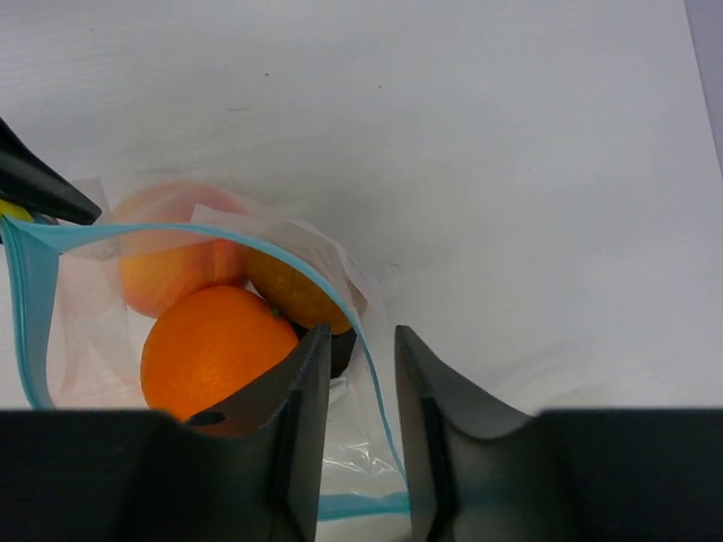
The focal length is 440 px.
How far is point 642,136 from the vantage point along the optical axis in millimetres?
363

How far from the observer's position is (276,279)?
21.0 cm

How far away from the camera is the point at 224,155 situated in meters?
0.30

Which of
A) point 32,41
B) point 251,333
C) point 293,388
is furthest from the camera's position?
point 32,41

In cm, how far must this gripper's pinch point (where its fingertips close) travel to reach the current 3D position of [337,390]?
18.0

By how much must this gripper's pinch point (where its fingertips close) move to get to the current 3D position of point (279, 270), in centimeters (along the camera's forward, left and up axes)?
(6.0, 3.9, 2.2)

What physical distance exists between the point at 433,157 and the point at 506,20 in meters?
0.12

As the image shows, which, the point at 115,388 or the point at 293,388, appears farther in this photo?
the point at 115,388

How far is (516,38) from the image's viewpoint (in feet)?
1.12

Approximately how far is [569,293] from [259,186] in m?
0.25

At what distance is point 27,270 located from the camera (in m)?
0.13

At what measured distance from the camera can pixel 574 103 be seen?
0.35 meters

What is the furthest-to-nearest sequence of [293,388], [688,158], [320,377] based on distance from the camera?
1. [688,158]
2. [320,377]
3. [293,388]

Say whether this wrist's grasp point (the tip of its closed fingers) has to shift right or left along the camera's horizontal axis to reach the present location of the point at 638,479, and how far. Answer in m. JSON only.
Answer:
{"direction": "right", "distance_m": 0.021}

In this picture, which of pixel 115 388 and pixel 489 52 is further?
pixel 489 52

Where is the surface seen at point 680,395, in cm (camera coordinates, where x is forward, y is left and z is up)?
(37.6, -27.0, -10.3)

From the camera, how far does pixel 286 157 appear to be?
1.018 ft

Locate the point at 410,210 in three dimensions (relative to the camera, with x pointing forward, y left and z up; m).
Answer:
(0.328, -0.033, 0.048)

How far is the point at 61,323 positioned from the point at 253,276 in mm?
161

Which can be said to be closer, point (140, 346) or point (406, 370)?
point (406, 370)

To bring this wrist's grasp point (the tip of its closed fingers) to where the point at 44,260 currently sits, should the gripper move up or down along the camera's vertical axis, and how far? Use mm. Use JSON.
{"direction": "up", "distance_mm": 24}

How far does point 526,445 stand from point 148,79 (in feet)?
1.10

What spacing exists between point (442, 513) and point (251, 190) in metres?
0.28

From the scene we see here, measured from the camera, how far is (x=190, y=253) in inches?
8.36

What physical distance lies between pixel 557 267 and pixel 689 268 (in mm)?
127

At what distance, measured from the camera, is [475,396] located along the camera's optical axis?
8.5 cm

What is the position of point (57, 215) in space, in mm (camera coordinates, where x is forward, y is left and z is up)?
(141, 99, 20)
